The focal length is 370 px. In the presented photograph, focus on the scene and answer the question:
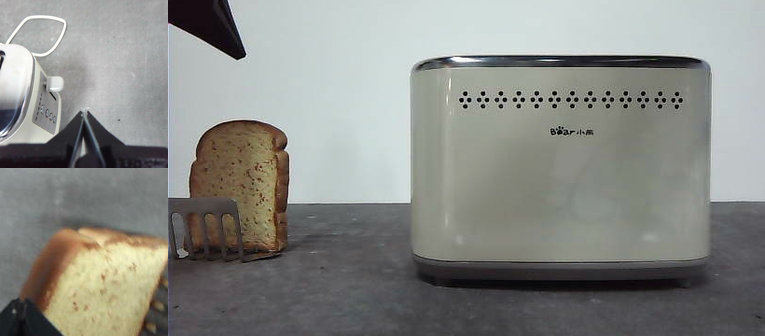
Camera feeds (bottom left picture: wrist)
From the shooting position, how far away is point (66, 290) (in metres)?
0.214

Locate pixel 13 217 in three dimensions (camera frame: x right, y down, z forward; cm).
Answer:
(-7.4, -3.7, 39.2)

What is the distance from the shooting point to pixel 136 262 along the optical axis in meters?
0.272

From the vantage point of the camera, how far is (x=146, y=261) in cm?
28.3

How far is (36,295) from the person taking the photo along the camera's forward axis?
0.676 feet

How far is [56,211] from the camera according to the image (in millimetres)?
368

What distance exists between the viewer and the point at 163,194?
0.324 meters

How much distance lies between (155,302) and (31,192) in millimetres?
162

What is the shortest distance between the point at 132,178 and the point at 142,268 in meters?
0.092

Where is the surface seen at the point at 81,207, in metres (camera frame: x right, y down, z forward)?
(-0.002, -0.042, 0.356)

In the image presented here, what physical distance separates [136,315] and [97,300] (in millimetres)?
66

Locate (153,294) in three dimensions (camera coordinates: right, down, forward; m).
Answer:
(0.054, 0.033, 0.316)

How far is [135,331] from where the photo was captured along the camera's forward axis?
0.311 metres

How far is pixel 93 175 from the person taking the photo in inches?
13.85

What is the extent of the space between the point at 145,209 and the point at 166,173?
0.111 feet

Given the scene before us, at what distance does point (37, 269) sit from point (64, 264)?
17mm

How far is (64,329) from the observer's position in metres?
0.228

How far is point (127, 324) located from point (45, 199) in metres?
0.150
